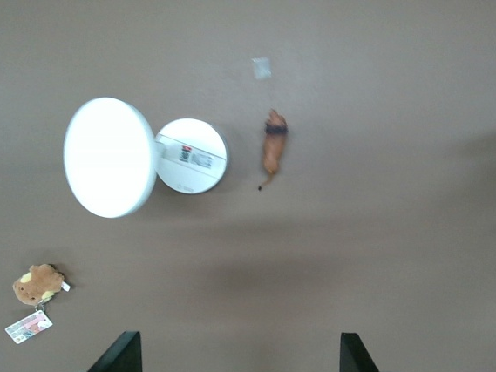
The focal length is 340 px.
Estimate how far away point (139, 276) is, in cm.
61.3
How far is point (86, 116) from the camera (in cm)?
33.1
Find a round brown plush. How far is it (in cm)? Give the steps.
Pixel: (37, 287)
Opposite edges: (20, 301), (55, 269)
Size in the image = √((55 - 20)² + (301 - 269)²) = 47 px
Actual size ≈ 7.9 cm
Distance from the camera = focal length · actual size / size in the image = 340 · 7.9 / 47 = 57.1 cm
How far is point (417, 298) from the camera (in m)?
0.61
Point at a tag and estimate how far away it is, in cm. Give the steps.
Pixel: (25, 328)
Opposite edges: (11, 336), (47, 317)
Size in the image = √((47 - 11)² + (336 - 317)²) = 41 px
Actual size ≈ 8.0 cm
Distance from the camera = focal length · actual size / size in the image = 340 · 8.0 / 41 = 66.3 cm
